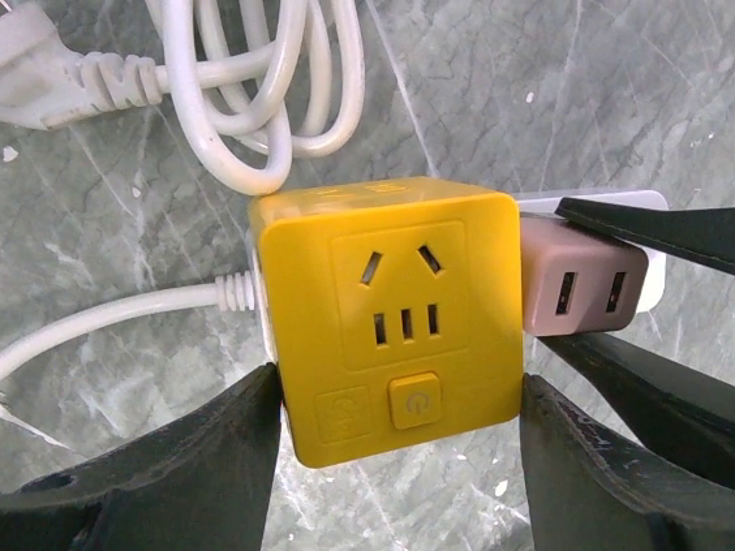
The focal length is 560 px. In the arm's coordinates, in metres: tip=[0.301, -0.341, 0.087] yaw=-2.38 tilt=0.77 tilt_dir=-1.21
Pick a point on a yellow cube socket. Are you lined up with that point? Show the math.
Yellow cube socket: pixel (392, 253)
Spot straight below the gripper: (404, 382)
Error right in the image ≈ -0.009 m
Error up in the image ≈ 0.036 m
Image right, in the arm's axes = (cos(yaw), sin(yaw)) = (cos(-2.38), sin(-2.38)) = (-0.724, -0.690)
Image up, in the arm's axes = (-sin(yaw), cos(yaw)) = (0.690, -0.724)
Move = error right × image right + error up × image up = -0.009 × (-0.724, -0.690) + 0.036 × (0.690, -0.724) = (0.031, -0.020) m
Goal = tip + move = (0.301, -0.341) + (0.031, -0.020) = (0.332, -0.361) m
Distance to move = √(0.031² + (-0.020)²) = 0.037 m
Lined up (within 0.02 m)? 0.037 ≥ 0.02, so no
